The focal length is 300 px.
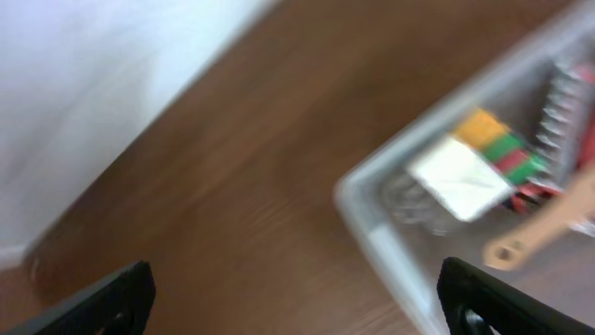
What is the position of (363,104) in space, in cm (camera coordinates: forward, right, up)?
(35.7, 7.6, 7.5)

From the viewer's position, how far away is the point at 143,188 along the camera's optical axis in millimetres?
487

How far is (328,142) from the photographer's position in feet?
1.22

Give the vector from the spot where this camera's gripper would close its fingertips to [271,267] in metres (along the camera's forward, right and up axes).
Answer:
(0.300, -0.034, -0.096)

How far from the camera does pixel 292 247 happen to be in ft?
1.26

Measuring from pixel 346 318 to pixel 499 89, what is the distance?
30.2 centimetres

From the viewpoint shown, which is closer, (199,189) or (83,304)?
(83,304)

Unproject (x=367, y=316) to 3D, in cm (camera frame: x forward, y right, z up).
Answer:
(34.7, 8.0, -17.1)

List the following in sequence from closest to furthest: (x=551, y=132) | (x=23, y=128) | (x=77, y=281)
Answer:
(x=551, y=132) → (x=23, y=128) → (x=77, y=281)

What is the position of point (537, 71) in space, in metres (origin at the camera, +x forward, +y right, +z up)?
(0.292, 0.234, 0.095)

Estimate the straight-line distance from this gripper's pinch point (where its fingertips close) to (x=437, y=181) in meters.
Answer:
0.23

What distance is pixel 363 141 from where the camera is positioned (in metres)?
0.35

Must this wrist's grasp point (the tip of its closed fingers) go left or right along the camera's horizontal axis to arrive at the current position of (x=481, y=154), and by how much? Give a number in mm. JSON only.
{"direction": "right", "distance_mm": 164}

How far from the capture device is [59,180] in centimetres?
48.0

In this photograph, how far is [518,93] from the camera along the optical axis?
0.30m

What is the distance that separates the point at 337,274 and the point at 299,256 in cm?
5.1

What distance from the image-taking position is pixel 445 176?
278mm

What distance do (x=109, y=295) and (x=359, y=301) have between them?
326 mm

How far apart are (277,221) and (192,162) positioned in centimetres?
16.1

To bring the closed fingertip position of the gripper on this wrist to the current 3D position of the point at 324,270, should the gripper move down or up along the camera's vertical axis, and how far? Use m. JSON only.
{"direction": "down", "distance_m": 0.090}

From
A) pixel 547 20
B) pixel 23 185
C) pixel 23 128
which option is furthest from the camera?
pixel 23 185

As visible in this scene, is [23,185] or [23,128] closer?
[23,128]

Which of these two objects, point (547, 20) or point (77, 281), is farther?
point (77, 281)

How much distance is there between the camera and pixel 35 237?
0.58 meters

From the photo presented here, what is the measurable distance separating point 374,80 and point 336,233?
0.610 ft

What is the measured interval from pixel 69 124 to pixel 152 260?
231 millimetres

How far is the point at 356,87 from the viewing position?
360 millimetres
